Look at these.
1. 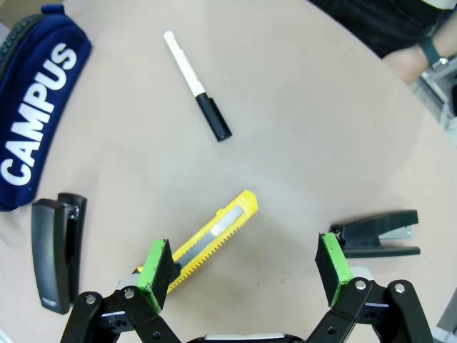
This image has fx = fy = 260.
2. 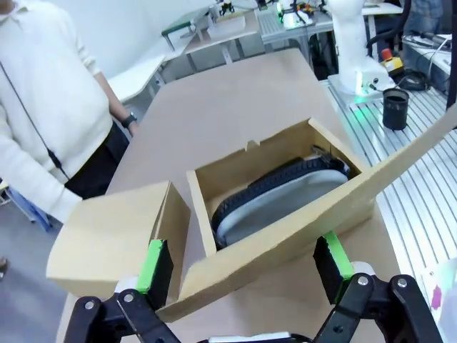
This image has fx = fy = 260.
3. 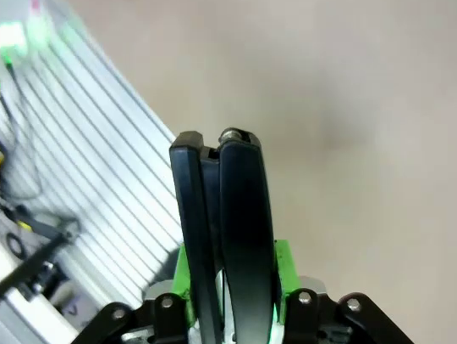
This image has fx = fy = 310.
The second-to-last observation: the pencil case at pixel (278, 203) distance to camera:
33.2 cm.
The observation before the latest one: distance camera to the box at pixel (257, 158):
46.9 cm.
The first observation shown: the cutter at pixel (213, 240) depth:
23.9 cm.
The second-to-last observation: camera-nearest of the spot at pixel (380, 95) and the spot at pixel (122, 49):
The spot at pixel (380, 95).
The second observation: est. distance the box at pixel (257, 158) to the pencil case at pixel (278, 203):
15.4 cm.
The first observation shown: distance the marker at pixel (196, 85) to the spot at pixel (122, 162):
10.6 cm.
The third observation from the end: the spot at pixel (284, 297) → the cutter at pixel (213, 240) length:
9.6 cm.
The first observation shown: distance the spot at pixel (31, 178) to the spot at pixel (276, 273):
26.9 cm.
